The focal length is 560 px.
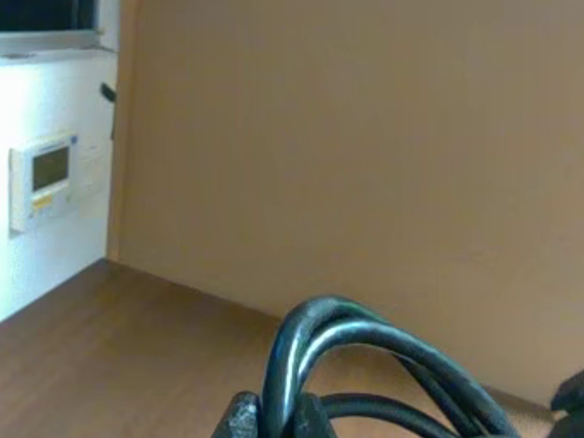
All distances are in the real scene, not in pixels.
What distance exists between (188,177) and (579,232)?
0.60 meters

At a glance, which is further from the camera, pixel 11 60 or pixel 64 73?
pixel 64 73

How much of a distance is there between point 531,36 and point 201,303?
642 millimetres

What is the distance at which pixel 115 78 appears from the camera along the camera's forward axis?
918mm

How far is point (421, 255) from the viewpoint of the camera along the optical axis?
33.71 inches

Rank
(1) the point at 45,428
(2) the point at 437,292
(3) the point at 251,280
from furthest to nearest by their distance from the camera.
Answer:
(3) the point at 251,280 → (2) the point at 437,292 → (1) the point at 45,428

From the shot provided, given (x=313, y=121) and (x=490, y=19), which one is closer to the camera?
(x=490, y=19)

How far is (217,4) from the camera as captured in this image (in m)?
0.84

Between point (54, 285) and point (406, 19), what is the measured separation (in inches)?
26.82

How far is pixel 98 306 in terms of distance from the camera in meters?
0.89

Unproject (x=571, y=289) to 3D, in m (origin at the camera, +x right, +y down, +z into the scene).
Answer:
(0.402, 0.101, 0.802)

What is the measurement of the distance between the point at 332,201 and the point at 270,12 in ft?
0.97

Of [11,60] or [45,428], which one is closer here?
[45,428]

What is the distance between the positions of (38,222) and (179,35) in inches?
14.01

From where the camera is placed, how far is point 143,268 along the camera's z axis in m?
1.02

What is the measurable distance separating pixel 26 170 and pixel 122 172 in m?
0.23

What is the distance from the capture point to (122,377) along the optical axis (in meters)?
0.75

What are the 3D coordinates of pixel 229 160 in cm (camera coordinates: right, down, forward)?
(-10.2, -9.5, 90.9)

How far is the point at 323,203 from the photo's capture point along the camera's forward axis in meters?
0.88

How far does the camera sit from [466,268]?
841 millimetres

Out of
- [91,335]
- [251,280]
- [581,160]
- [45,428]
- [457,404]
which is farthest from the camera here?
[251,280]

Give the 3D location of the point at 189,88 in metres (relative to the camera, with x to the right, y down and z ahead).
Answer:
(-0.163, -0.208, 0.892)

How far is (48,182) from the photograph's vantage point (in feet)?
2.65
